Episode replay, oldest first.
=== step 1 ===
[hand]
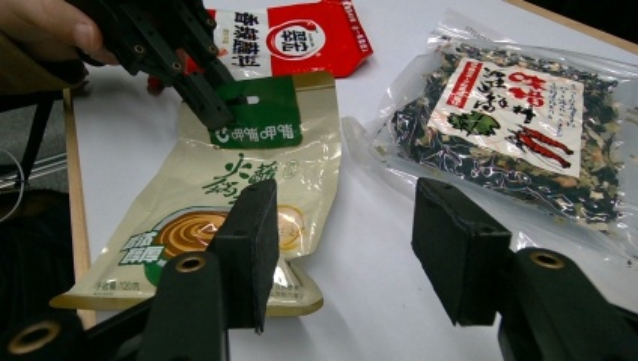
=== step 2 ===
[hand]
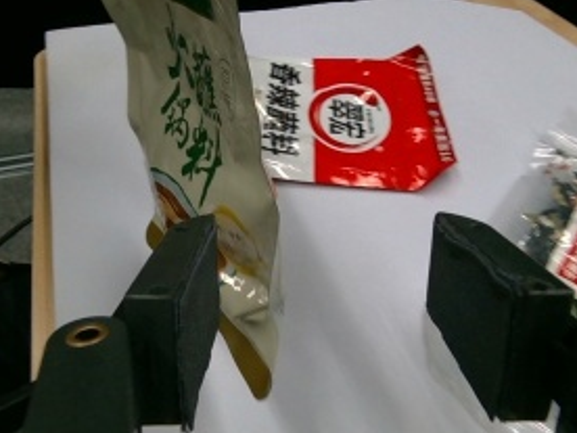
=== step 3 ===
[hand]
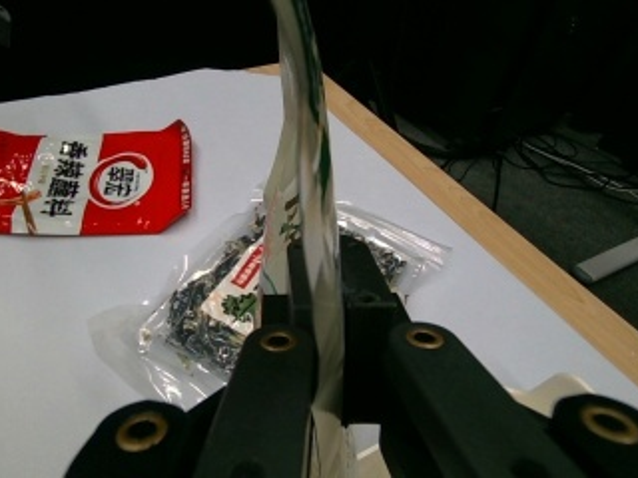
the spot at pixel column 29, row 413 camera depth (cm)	27.1
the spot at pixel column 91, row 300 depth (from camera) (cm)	33.4
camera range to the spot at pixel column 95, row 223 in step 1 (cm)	20.5
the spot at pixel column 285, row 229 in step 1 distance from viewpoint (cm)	17.9
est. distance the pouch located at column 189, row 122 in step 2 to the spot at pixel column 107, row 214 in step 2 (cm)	15.4
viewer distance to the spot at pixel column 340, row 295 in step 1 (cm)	17.2
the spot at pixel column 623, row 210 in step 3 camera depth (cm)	166.4
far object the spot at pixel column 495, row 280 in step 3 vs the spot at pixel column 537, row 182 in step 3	spot at pixel column 537, row 182 in step 3
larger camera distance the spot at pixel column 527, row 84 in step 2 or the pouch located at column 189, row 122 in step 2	spot at pixel column 527, row 84 in step 2
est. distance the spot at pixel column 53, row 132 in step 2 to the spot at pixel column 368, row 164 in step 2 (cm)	23.0
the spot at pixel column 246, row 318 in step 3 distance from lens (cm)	32.5
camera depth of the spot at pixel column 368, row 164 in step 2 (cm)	32.0
